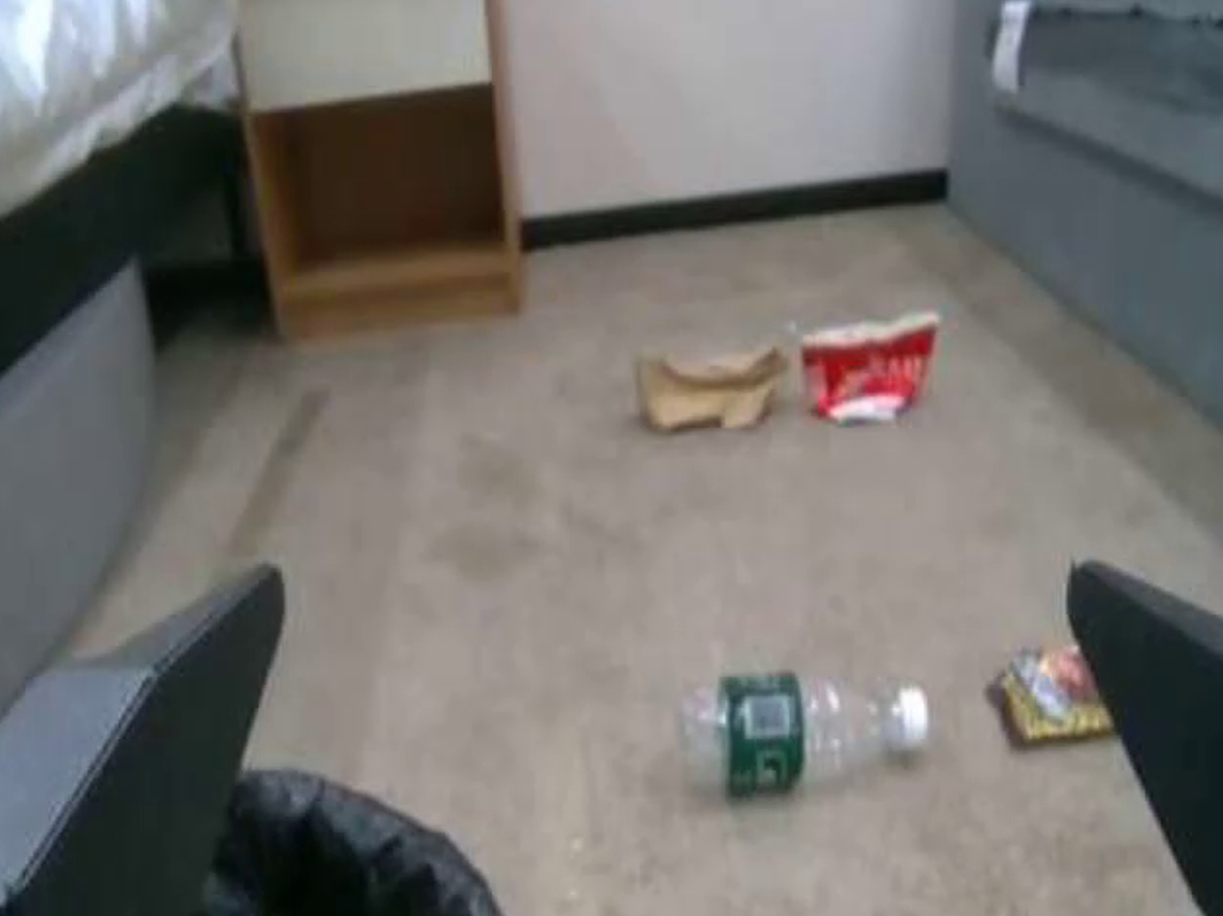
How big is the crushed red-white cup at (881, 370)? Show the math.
True span: about 15.3 cm
Opposite edges: (806, 383), (931, 362)
Span in pixels = sqrt((931 - 806)^2 + (383 - 362)^2) = 127 px
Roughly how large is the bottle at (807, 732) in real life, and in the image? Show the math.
True span: about 17.5 cm
Opposite edges: (682, 738), (928, 727)
Span in pixels = sqrt((928 - 682)^2 + (738 - 727)^2) = 246 px
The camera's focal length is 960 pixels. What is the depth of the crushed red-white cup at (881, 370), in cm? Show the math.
Depth = focal length * true span / span in pixels = 960 * 15.3 / 127 = 115.7 cm
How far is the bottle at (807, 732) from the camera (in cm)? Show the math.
Depth = focal length * true span / span in pixels = 960 * 17.5 / 246 = 68.3 cm
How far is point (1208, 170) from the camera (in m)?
0.986
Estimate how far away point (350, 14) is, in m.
1.391
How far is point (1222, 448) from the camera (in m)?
1.008
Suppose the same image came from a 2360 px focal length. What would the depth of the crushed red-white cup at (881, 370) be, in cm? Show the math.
Depth = focal length * true span / span in pixels = 2360 * 15.3 / 127 = 284.3 cm
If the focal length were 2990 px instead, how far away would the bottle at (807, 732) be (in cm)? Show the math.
Depth = focal length * true span / span in pixels = 2990 * 17.5 / 246 = 212.7 cm
